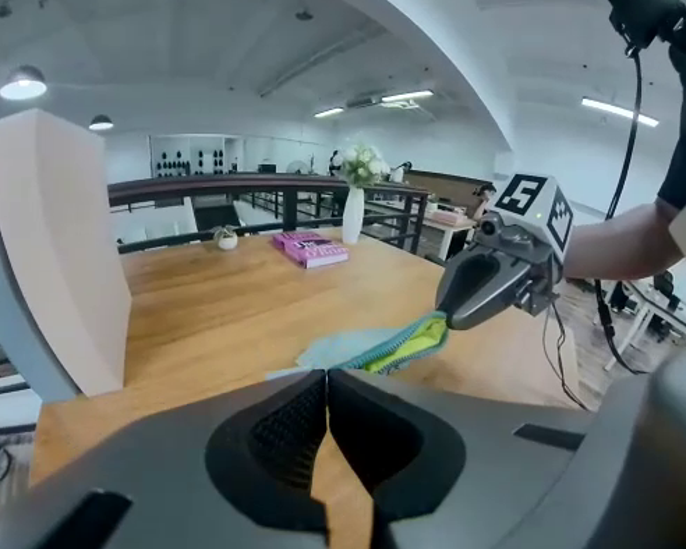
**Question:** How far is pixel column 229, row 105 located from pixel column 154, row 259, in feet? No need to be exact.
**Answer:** 18 ft.

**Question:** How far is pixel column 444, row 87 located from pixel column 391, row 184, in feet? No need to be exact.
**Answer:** 12 ft.

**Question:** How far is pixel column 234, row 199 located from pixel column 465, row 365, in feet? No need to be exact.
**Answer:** 20 ft.

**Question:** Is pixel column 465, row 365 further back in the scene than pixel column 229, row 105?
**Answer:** No.

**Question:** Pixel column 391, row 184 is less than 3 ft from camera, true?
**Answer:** No.

